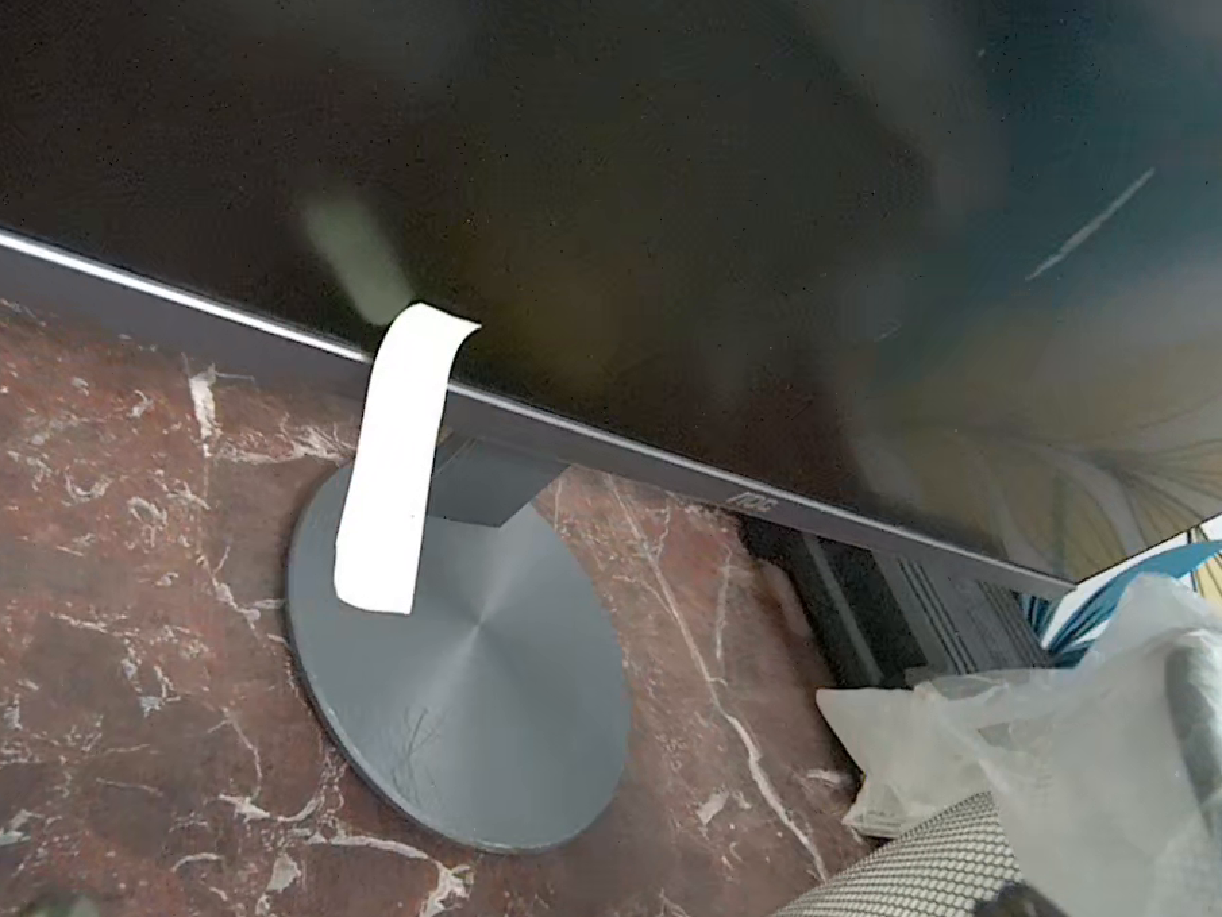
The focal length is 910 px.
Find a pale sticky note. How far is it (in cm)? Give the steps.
Location: (412, 366)
Endpoints: (363, 607), (434, 308)
Span in the image = √((434 − 363)² + (607 − 308)²) = 307 px
True span ≈ 6.7 cm
Depth = focal length × true span / span in the image = 910 × 6.7 / 307 = 19.9 cm
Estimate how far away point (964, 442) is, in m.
0.341
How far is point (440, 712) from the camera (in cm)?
39.9
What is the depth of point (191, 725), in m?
0.336
